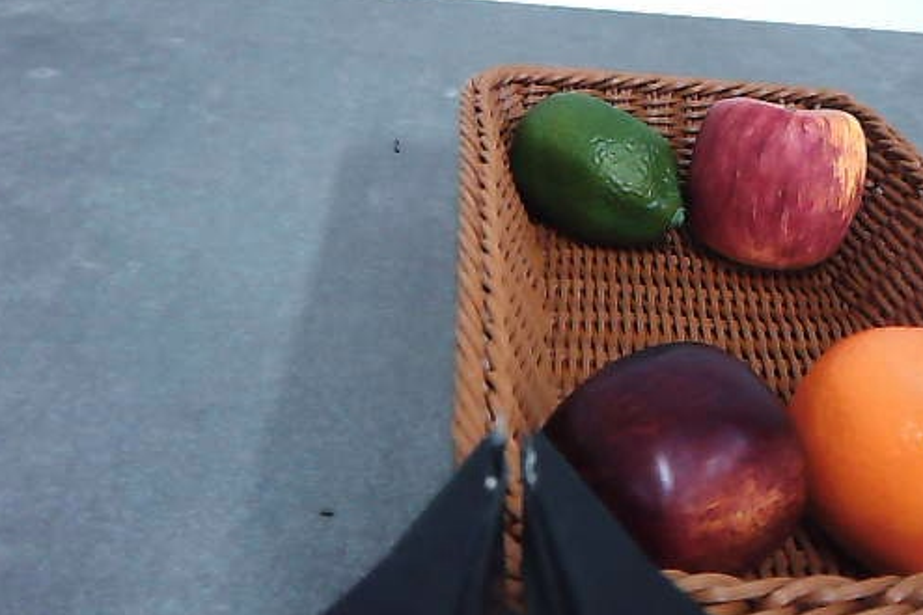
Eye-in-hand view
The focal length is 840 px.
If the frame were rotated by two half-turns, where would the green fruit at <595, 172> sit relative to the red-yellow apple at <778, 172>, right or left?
Left
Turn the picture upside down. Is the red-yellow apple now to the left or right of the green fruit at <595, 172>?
Left
